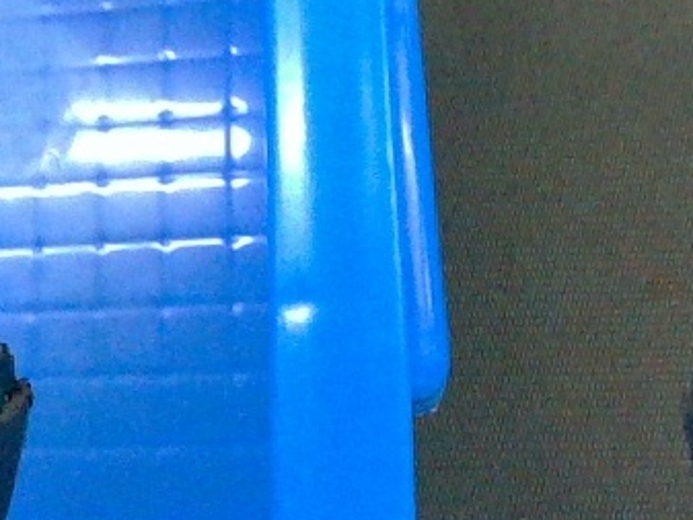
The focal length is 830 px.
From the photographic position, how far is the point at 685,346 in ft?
0.809

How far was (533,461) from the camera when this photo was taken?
240 mm

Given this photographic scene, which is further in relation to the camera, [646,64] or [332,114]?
[646,64]

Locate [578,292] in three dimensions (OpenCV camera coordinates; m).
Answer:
(0.068, 0.009, 0.250)

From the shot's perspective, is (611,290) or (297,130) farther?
(611,290)

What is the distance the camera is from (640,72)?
0.874ft

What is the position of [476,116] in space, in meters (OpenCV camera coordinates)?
(0.041, -0.046, 0.264)

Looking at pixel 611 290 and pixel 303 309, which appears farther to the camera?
pixel 611 290

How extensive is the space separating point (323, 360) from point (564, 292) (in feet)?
0.556

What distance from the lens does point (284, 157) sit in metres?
0.099

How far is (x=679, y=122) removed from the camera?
0.262 m

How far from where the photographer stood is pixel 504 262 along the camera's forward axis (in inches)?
9.97

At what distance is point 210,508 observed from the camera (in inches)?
9.31

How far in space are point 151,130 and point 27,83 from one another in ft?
0.158

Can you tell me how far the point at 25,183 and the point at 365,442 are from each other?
0.676 ft

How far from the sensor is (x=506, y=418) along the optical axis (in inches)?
9.55

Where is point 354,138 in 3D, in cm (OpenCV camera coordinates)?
(0.1, -1.5, 9.9)

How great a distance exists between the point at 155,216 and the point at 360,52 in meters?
0.170

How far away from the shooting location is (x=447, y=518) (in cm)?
23.7

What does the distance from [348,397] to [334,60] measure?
41 mm

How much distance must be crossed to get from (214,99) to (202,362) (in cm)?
8.6
